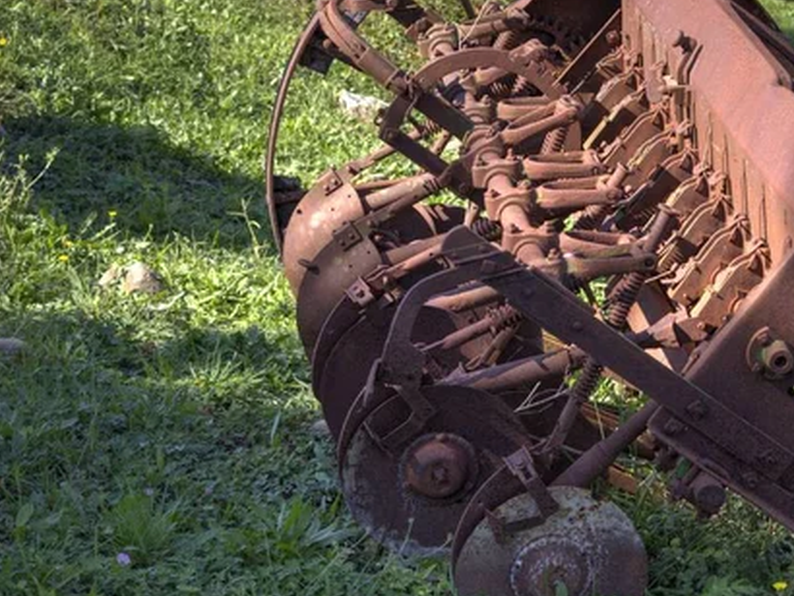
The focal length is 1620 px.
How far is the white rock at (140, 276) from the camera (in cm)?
627.7
